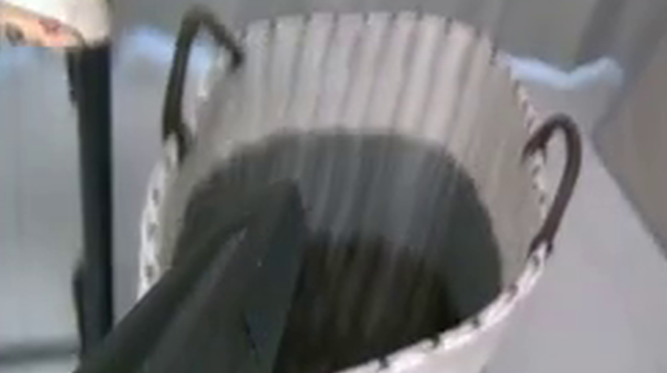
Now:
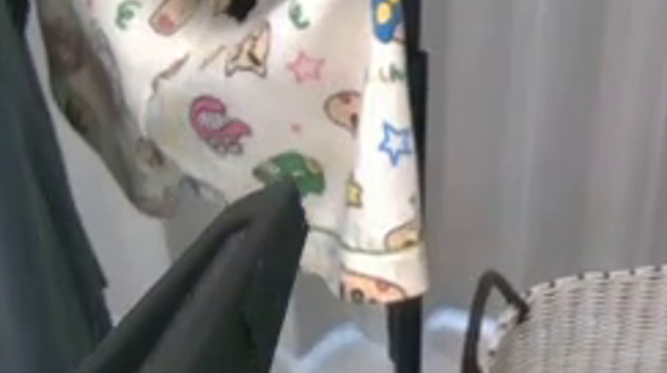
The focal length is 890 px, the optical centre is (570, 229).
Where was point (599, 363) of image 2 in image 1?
[323, 113]
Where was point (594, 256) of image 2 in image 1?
out of view
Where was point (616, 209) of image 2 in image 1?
out of view
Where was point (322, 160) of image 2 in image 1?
out of view
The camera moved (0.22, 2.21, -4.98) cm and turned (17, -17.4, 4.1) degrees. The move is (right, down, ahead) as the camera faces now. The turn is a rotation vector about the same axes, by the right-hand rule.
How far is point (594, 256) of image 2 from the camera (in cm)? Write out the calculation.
Match in image 1: out of view, so can't triangulate
Depth by eye ≈ 159.5 cm
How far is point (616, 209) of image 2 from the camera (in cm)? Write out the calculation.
Match in image 1: out of view, so can't triangulate
Depth by eye ≈ 154.4 cm
